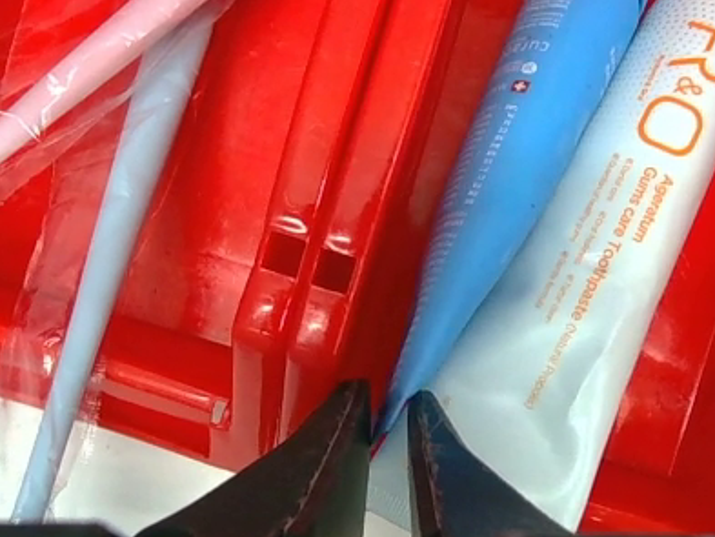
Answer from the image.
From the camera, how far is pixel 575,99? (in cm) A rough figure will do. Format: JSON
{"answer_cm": 17}
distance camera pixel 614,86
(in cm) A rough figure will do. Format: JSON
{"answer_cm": 17}
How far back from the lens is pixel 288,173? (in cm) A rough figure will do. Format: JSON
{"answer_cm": 14}
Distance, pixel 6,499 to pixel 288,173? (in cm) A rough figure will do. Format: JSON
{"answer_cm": 15}
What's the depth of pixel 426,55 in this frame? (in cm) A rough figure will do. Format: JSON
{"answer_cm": 13}
